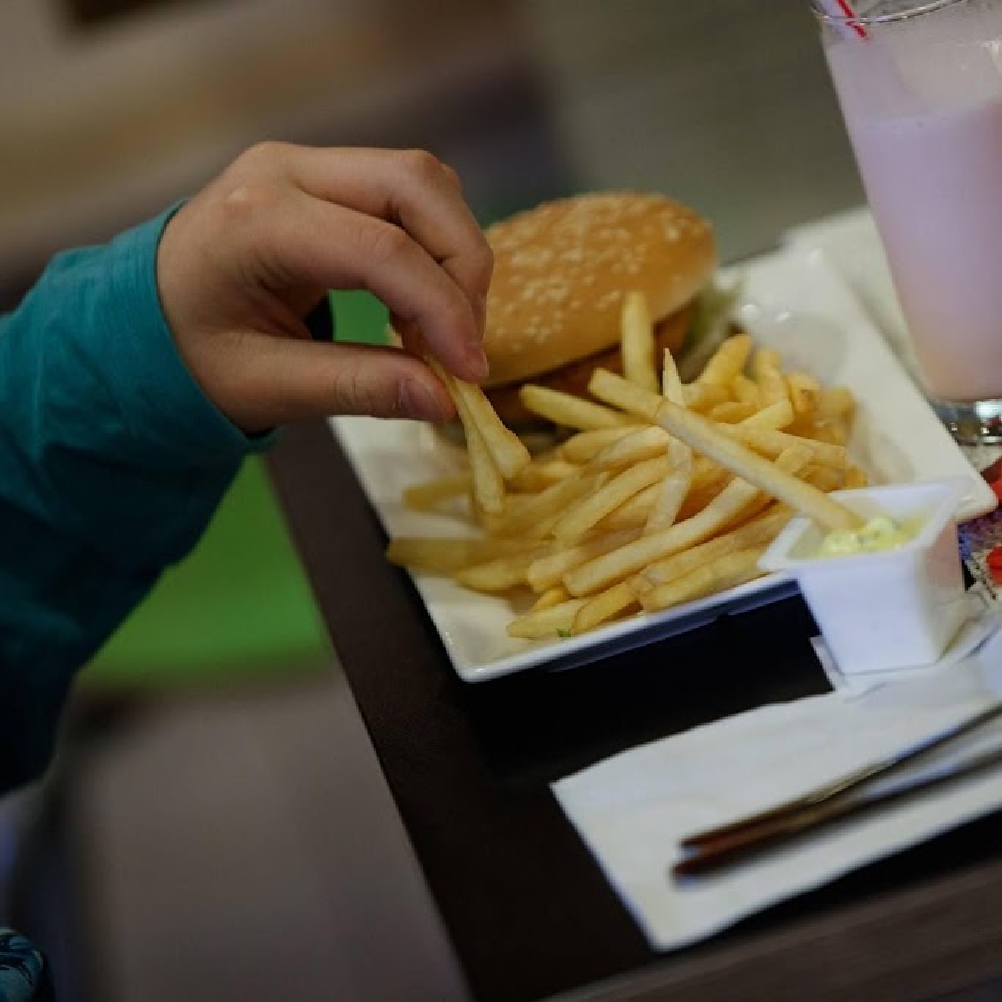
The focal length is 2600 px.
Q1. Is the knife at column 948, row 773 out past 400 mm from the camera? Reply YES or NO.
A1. YES

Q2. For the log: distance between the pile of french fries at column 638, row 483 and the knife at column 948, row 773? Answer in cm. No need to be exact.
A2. It's about 18 cm.

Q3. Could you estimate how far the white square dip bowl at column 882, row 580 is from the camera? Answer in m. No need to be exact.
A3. That's 0.74 m.

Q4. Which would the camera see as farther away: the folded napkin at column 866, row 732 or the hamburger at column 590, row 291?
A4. The more distant is the hamburger.

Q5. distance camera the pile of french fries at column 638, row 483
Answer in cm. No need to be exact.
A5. That's 83 cm.

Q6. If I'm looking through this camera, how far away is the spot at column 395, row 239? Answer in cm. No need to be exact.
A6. It's roughly 84 cm from the lens.

